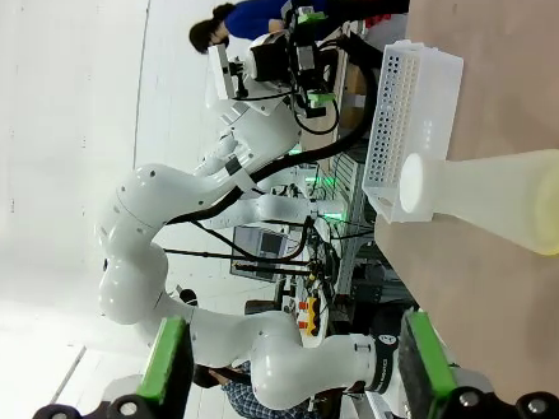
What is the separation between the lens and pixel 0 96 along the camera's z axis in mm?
3738

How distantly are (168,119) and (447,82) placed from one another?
12.033ft

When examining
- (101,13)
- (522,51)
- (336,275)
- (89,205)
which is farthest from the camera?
(89,205)

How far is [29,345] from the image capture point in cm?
318.9

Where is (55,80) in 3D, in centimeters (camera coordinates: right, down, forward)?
(-206.4, -117.9, 378.4)

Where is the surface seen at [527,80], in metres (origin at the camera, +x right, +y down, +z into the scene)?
(0.289, -0.149, 0.468)

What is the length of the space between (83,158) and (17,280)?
1394 mm

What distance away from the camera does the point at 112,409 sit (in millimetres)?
95

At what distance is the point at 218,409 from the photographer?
282.1cm

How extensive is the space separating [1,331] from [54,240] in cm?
122.0

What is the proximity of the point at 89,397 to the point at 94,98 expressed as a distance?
2569 mm

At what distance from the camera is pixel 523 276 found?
1.489 ft

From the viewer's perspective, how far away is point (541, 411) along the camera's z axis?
3.49 inches

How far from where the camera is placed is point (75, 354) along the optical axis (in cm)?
324.9

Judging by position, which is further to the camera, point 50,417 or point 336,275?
point 336,275

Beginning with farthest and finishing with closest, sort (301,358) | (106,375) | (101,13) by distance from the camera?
(101,13) > (106,375) > (301,358)

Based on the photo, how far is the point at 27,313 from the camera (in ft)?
11.655

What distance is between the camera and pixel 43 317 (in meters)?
3.579

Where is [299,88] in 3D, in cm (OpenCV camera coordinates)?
(2.6, -15.7, 58.4)

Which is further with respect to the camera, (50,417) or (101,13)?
(101,13)

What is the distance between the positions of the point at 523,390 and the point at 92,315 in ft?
13.062

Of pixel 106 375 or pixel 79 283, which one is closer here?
pixel 106 375

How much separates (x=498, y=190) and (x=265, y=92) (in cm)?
38.7
